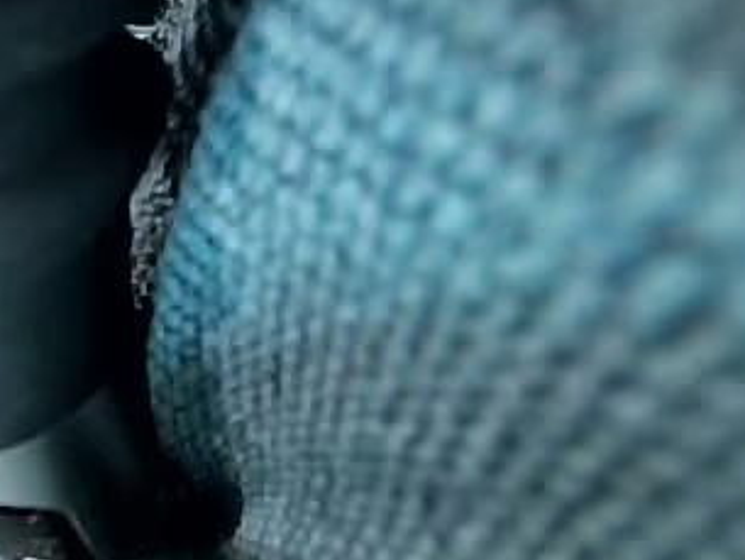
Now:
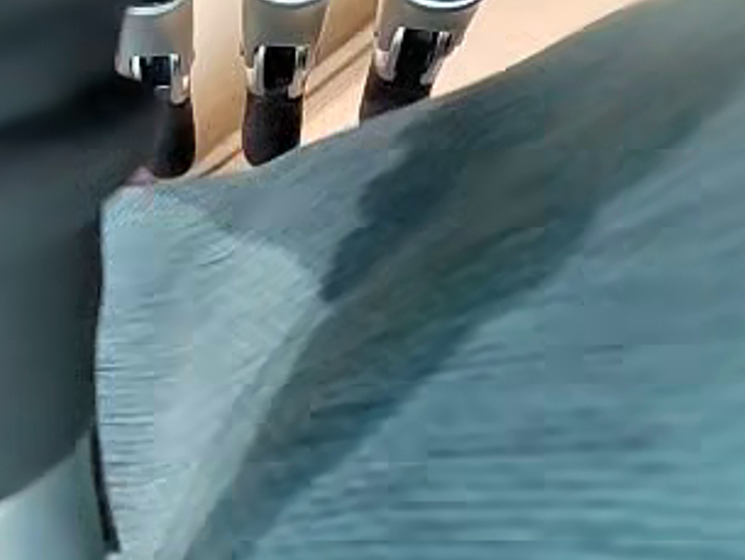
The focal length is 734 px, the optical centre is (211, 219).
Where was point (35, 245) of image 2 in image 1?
on the gripper
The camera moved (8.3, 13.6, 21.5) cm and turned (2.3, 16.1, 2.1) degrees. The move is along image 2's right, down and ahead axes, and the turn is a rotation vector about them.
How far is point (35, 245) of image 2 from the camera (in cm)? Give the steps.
Match in image 1: it moves with the camera, so can't triangulate
Estimated depth: about 5.5 cm
